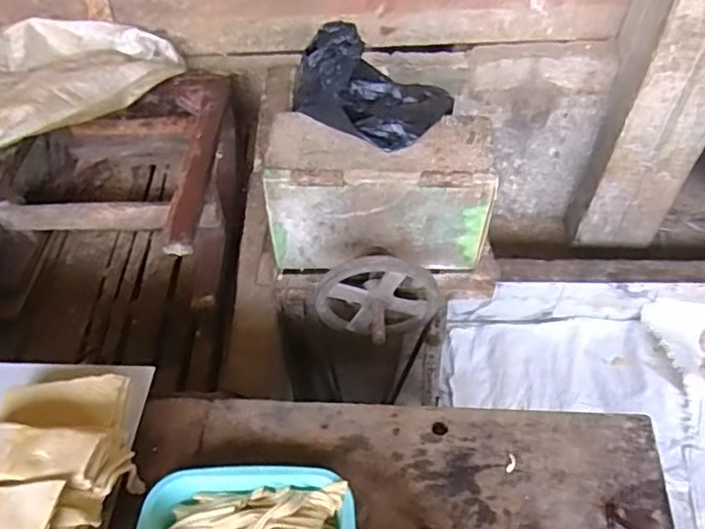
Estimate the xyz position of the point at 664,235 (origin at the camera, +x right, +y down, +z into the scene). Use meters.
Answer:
(1.046, -0.097, 2.044)

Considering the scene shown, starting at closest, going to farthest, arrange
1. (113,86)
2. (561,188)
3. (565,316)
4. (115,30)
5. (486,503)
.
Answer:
(486,503) → (113,86) → (115,30) → (565,316) → (561,188)

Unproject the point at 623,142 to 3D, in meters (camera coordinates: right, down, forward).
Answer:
(0.722, -0.325, 1.642)

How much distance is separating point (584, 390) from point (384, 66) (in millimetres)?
1015

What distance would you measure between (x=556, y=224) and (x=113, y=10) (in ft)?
4.724

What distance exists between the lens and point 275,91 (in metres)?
1.536

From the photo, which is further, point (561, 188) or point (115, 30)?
point (561, 188)

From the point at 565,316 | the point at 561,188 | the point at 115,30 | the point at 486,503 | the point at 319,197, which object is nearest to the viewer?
the point at 486,503

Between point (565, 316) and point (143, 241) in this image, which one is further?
point (565, 316)

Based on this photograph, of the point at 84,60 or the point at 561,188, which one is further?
the point at 561,188

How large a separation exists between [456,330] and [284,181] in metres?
0.952

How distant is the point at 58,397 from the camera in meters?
0.706

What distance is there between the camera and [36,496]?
0.579 meters

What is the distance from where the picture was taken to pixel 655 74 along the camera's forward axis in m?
1.490

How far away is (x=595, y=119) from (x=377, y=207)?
1.067 m

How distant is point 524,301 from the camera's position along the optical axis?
1.700 metres

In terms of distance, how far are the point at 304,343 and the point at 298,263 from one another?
0.188m

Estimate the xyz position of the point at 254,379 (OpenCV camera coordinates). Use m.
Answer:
(-0.169, 0.202, 1.093)

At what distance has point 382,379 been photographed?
4.037 feet

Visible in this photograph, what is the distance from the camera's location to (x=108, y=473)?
24.81 inches

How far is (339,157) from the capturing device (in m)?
0.938

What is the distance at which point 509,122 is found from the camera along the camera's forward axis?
1.765 m

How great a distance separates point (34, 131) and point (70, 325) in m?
0.401
